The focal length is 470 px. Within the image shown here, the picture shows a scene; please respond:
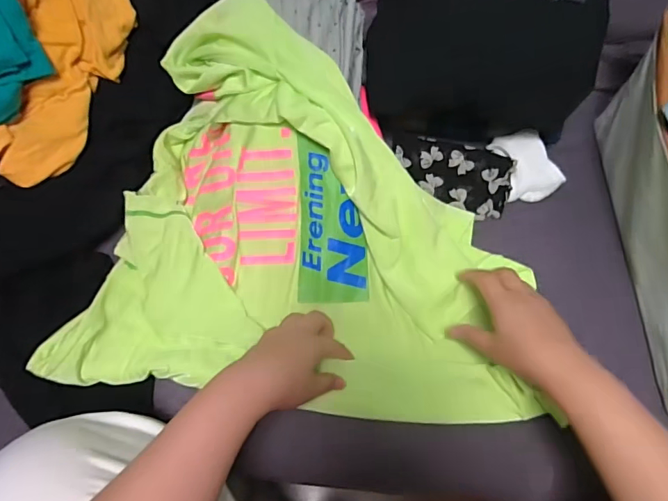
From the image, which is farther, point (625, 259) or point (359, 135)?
point (625, 259)

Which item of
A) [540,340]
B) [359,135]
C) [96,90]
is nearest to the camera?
[540,340]

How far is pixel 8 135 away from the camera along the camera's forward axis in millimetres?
559

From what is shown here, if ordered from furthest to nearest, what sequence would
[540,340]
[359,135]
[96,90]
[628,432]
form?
[96,90] > [359,135] > [540,340] > [628,432]

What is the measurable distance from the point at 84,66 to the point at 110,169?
0.438 ft

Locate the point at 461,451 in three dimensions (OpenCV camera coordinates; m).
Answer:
(0.149, 0.234, 0.549)

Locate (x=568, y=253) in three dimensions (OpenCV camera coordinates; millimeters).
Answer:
(324, 4, 647)

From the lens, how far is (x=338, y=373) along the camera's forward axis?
54.9 cm

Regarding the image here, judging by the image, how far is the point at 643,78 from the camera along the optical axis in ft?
1.98

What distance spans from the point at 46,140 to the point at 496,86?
0.60 metres

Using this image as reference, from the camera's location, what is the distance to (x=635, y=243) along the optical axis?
1.998 feet

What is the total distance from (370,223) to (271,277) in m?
0.14

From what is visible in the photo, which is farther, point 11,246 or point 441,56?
point 441,56

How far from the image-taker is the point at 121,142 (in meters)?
0.64

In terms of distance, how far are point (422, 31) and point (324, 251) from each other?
1.092 feet

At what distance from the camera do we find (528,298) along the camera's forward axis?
0.49 m

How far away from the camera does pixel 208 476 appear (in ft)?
1.19

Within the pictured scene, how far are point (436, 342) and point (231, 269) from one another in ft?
0.88

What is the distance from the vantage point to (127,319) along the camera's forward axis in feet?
1.85

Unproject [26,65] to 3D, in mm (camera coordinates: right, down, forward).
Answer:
(-357, -215, 544)

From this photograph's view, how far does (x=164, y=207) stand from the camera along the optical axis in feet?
2.05

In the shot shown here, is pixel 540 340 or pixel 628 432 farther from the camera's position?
pixel 540 340

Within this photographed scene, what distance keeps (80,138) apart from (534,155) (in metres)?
0.61
